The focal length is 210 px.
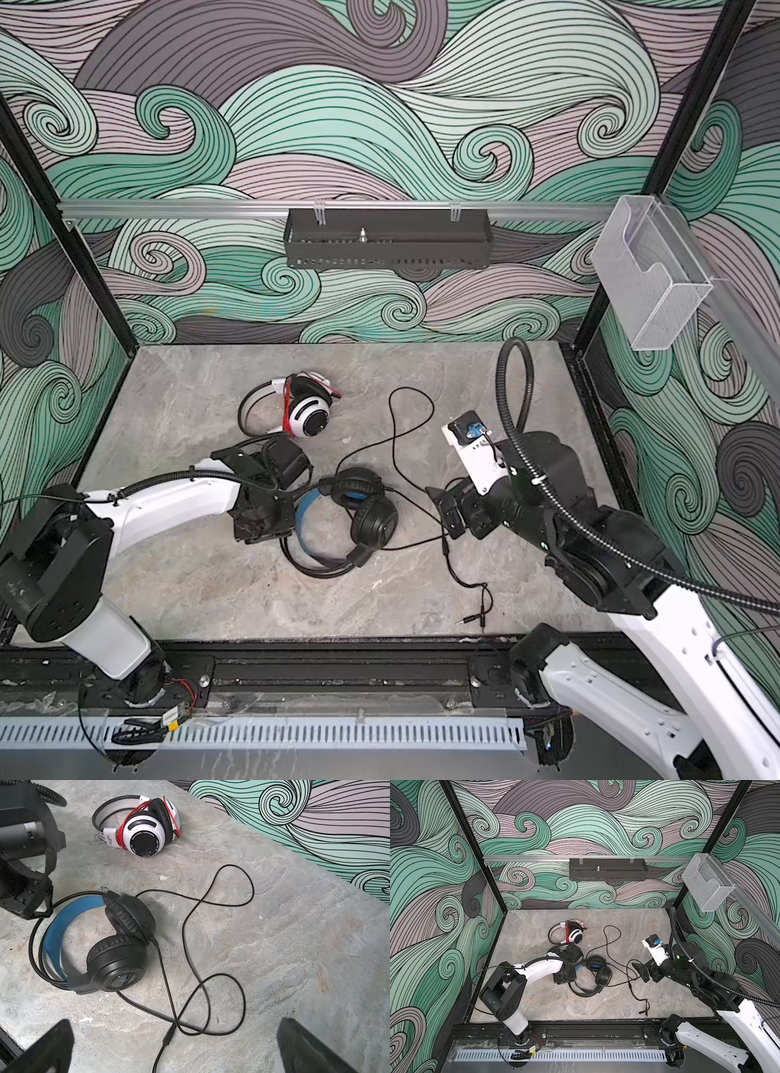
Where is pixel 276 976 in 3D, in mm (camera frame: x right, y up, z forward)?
(165, -94, 457)

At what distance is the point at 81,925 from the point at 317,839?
63.3 centimetres

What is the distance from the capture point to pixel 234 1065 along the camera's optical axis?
0.377 m

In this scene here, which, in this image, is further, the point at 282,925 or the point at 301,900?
the point at 301,900

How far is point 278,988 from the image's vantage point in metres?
0.447

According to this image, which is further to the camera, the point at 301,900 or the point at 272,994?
the point at 301,900

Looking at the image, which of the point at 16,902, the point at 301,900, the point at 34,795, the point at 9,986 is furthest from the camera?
the point at 301,900

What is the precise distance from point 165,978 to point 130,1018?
3.50 inches

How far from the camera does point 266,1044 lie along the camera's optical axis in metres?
0.401

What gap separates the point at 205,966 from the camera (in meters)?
0.435

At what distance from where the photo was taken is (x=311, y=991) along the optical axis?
1.503ft

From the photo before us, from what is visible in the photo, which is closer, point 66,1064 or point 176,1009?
point 66,1064

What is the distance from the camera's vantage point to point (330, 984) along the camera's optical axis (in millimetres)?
473

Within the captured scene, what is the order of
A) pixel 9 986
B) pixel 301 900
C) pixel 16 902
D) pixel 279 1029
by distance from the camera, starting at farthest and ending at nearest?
pixel 301 900 > pixel 9 986 > pixel 16 902 > pixel 279 1029

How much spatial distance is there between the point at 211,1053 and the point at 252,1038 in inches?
3.10

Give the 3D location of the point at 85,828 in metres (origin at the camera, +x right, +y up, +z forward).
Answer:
(-0.294, 0.246, 0.518)

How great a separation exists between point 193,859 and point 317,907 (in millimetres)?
330

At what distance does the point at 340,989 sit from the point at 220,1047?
28.2cm

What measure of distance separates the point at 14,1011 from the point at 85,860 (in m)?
0.322

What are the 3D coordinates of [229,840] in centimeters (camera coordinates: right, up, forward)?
(9.7, 23.2, 59.4)

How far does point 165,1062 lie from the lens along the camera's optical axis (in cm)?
35.7

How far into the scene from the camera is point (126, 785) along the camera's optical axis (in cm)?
61.4

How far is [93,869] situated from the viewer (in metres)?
0.472
